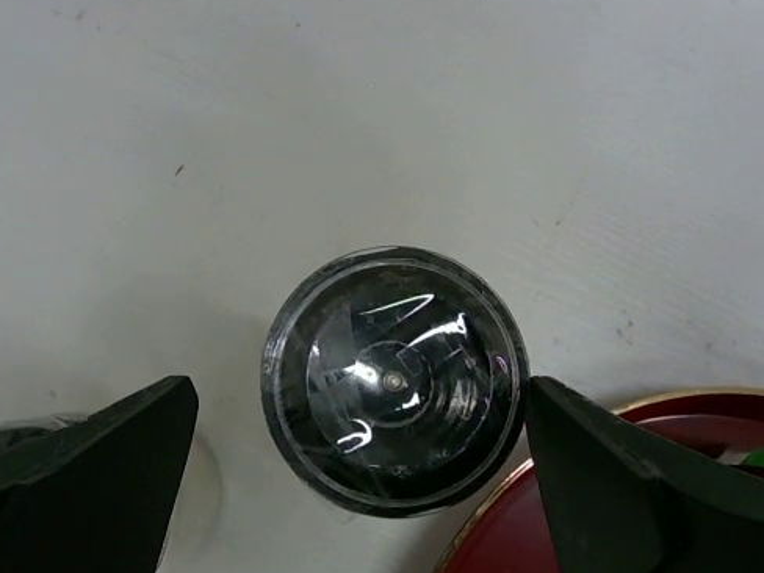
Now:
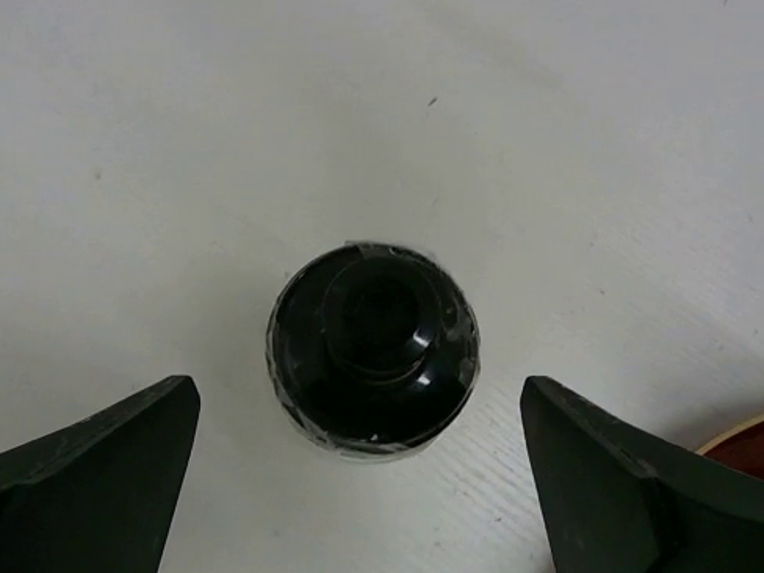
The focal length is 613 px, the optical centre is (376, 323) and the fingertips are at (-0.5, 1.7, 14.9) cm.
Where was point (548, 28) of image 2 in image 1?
[293, 59]
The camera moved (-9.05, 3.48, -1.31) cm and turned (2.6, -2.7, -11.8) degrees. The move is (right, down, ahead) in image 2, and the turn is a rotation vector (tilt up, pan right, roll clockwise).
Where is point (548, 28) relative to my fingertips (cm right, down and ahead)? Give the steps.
Match in image 1: (293, 59)
Lens distortion: small
Corrected for the turn = (293, 59) rotated by (-2.6, 2.7, 11.8) degrees = (375, 84)
Shift in x = 375 - 548 = -173 px
Pixels from centre = 375 - 376 = -1 px
Depth = (focal length · move right - pixels from centre · move ahead) / shift = (613 · (-9.05) - (-1) · (-1.31)) / (-173) = (-5547.65 - 1.31) / (-173) = -5548.96 / (-173) = 32.1 cm
Right of the camera ≈ 9.1 cm
Down from the camera ≈ -15.6 cm
From the fingertips = (right, down, depth) - fingertips = (9.1, -15.6, 32.1) - (-0.5, 1.7, 14.9) = (9.6, -17.3, 17.2) cm
Between the fingers? no
